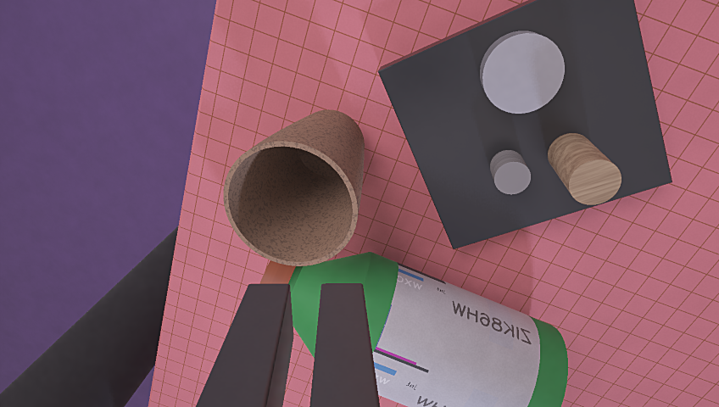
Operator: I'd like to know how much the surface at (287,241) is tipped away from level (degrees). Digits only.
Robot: 86
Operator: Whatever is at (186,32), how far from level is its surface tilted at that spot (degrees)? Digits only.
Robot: 0
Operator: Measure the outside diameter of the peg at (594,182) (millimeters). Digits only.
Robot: 19
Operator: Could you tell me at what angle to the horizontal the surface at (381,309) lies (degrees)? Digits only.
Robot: 50
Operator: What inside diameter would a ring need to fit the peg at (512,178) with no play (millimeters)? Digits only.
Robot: 16
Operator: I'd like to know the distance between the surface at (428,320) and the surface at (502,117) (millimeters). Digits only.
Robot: 100
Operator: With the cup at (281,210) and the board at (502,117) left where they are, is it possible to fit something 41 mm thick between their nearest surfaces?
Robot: No.
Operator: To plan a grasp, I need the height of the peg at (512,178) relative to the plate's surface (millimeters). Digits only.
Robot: 16
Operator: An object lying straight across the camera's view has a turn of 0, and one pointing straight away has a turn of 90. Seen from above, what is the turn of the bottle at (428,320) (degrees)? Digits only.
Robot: 21
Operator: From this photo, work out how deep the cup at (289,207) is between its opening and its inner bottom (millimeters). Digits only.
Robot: 73
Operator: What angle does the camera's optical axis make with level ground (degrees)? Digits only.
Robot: 64
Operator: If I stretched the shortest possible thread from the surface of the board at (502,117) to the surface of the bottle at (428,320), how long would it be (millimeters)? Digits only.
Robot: 18
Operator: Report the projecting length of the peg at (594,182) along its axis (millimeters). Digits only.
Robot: 36
